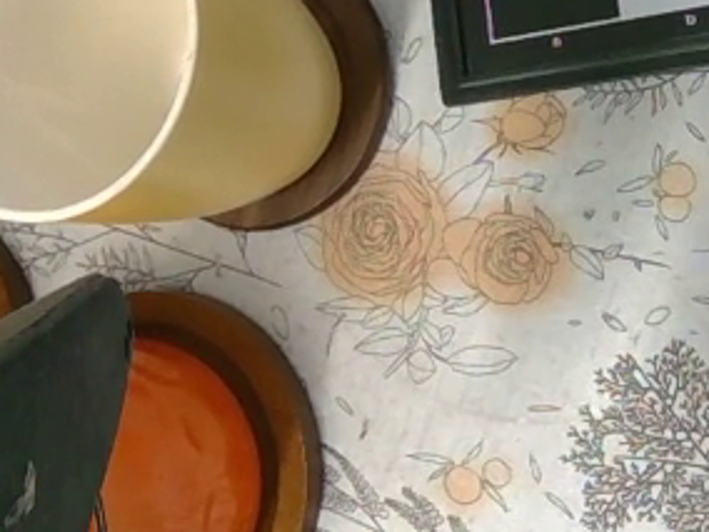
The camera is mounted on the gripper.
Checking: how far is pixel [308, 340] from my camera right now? It's 33.7 cm away.
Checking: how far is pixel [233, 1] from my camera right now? It's 24.2 cm away.
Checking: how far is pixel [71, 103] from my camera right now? It's 27.7 cm away.
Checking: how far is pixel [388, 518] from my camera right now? It's 32.8 cm away.
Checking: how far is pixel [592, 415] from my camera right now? It's 30.2 cm away.
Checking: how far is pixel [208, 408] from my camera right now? It's 30.9 cm away.
